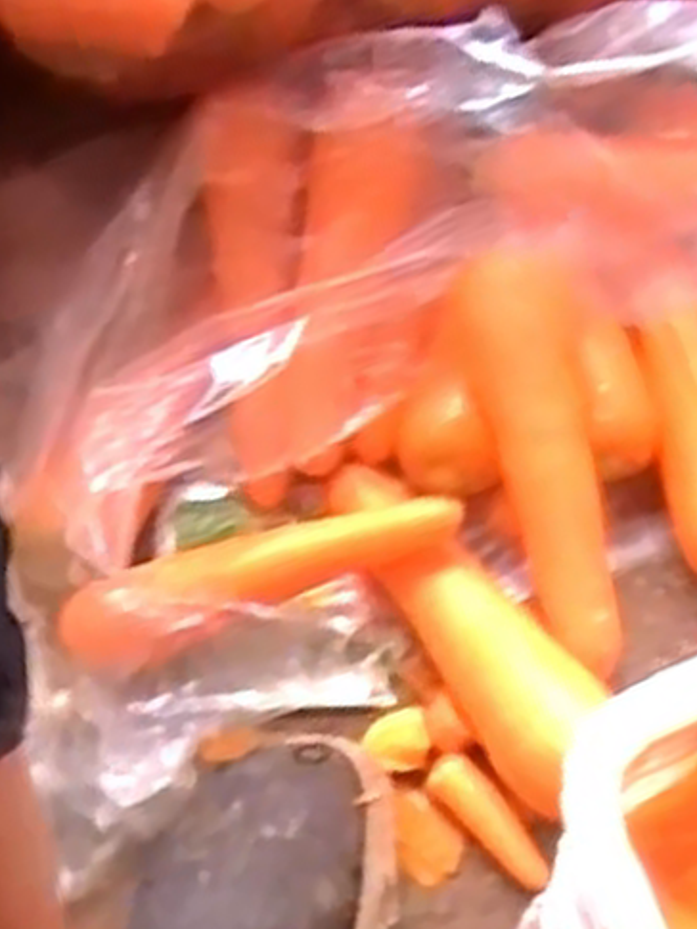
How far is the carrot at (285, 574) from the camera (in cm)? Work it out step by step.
Edges: (65, 648), (453, 500)
Physical size ≈ 18.8 cm
Apparent size = sqrt((453 - 65)^2 + (648 - 500)^2) = 415 px
Focal length ≈ 1510 px
Distance from the camera = focal length * physical size / apparent size = 1510 * 18.8 / 415 = 68.4 cm
